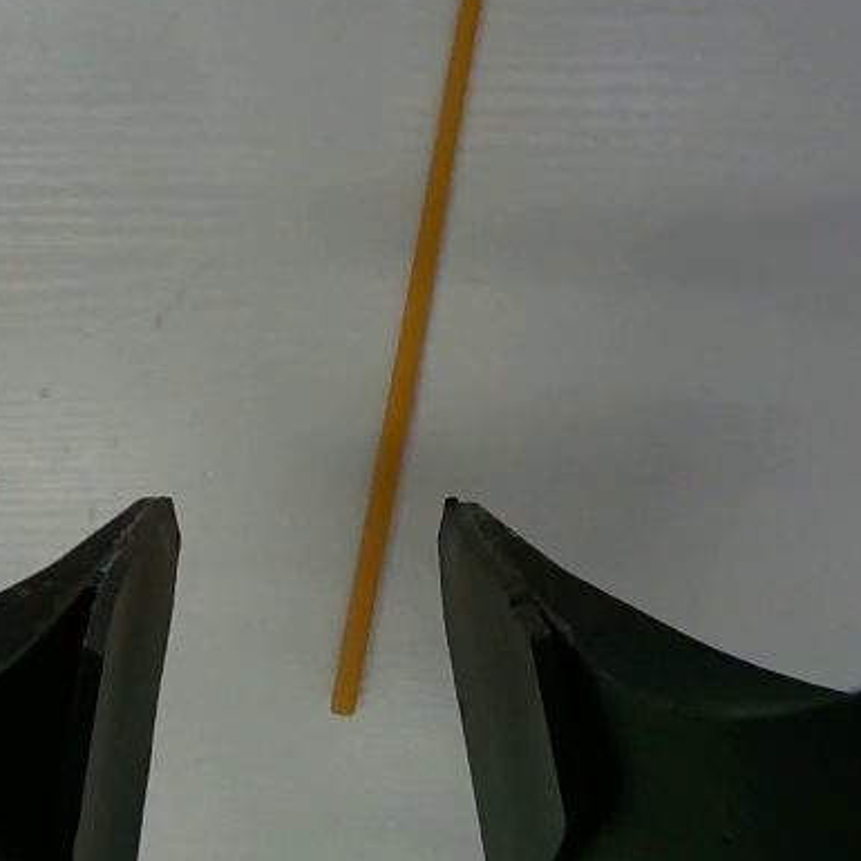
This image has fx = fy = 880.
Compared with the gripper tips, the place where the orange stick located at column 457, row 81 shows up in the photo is higher.
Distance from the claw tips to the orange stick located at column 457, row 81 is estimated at 101 mm.
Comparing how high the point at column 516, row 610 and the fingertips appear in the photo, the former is lower.
